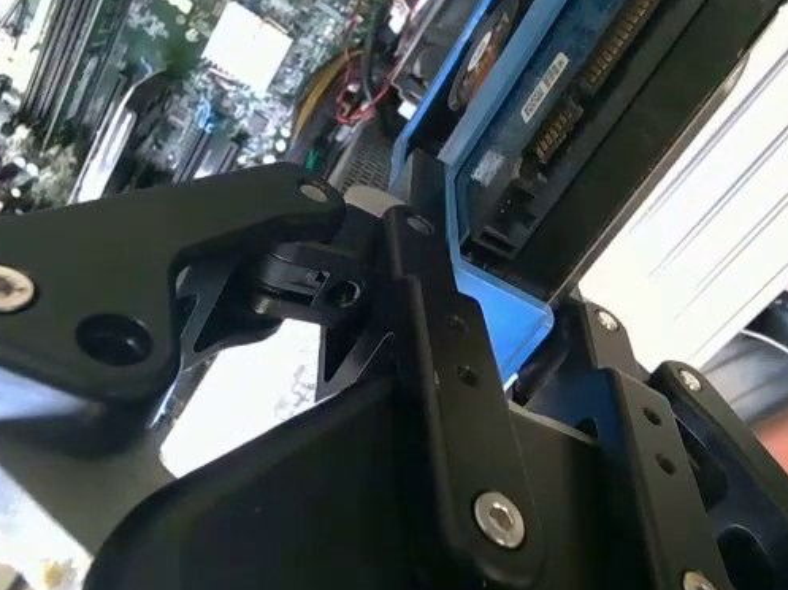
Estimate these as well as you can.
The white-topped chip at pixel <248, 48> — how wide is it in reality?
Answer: 45 mm.
